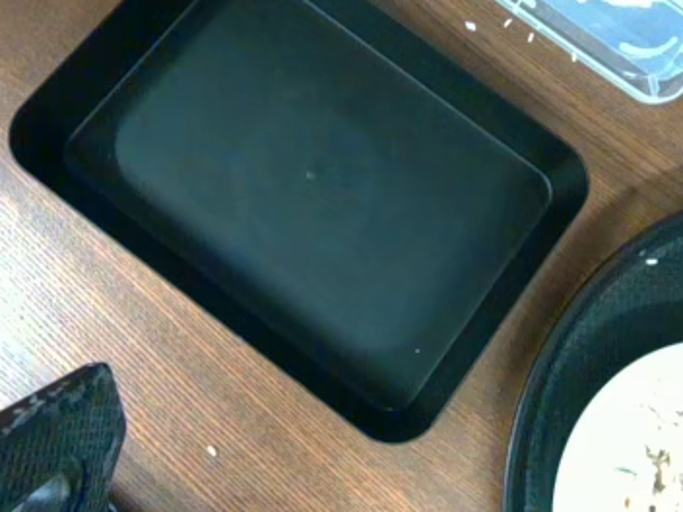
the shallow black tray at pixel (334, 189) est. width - 19.7 cm
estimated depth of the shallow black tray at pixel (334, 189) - 37.4 cm
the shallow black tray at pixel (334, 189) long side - 27.8 cm
